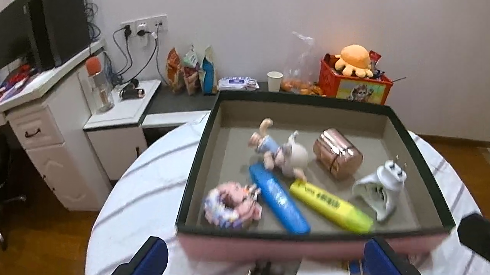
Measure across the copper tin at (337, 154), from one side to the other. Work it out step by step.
Actual span ≈ 4.9 cm
Edges: (323, 169), (350, 141)
Span in the image = √((350 - 323)² + (169 - 141)²) = 39 px
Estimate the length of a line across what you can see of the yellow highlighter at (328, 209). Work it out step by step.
Actual span ≈ 2.8 cm
Edges: (324, 217), (337, 196)
Span in the image = √((337 - 324)² + (217 - 196)²) = 25 px
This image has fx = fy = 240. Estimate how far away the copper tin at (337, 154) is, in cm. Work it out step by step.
Depth = focal length · actual span / span in the image = 240 · 4.9 / 39 = 30.2 cm
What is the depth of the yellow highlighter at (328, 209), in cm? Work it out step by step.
Depth = focal length · actual span / span in the image = 240 · 2.8 / 25 = 26.9 cm
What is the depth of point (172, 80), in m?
1.033
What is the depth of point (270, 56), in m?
1.094
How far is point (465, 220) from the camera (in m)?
0.089
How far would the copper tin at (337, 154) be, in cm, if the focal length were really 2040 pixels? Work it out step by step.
Depth = focal length · actual span / span in the image = 2040 · 4.9 / 39 = 256.3 cm
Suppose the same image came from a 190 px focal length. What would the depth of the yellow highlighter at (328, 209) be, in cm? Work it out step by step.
Depth = focal length · actual span / span in the image = 190 · 2.8 / 25 = 21.3 cm
